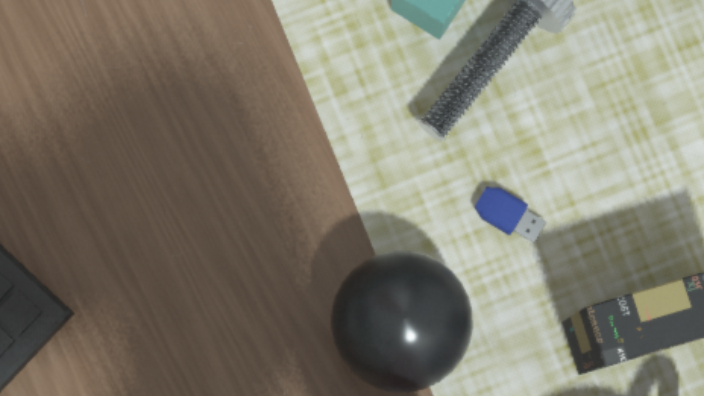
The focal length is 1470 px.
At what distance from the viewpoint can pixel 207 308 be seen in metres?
0.722

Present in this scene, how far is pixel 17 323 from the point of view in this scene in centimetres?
70.4

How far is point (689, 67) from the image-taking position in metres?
0.744

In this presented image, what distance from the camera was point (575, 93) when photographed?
2.431 feet

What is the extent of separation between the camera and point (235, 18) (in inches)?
29.44

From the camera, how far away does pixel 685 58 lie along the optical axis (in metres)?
0.744
